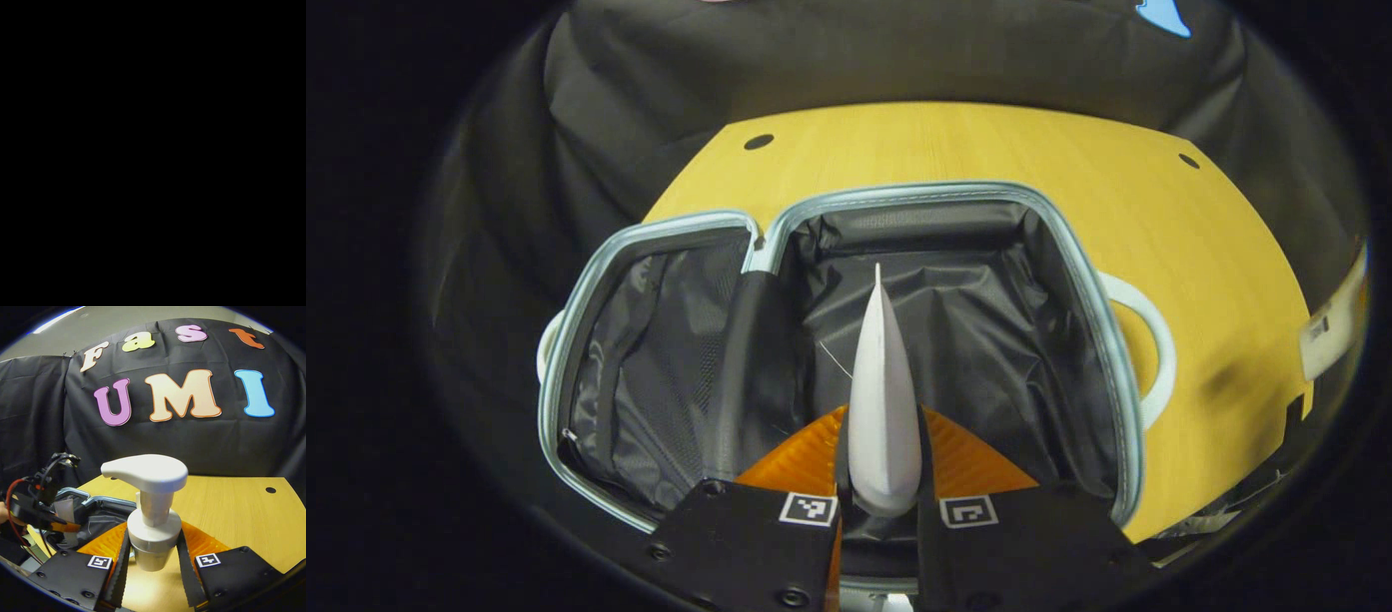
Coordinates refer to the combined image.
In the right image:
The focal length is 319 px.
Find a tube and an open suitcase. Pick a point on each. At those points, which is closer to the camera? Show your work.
Tube: pixel (882, 396), depth ≈ 10.1 cm
Open suitcase: pixel (1102, 316), depth ≈ 16.2 cm
Depths: 10.1 < 16.2
Closer to the camera: tube
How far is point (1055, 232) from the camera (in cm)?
21.2
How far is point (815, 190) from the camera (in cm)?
36.8
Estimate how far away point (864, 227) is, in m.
0.260
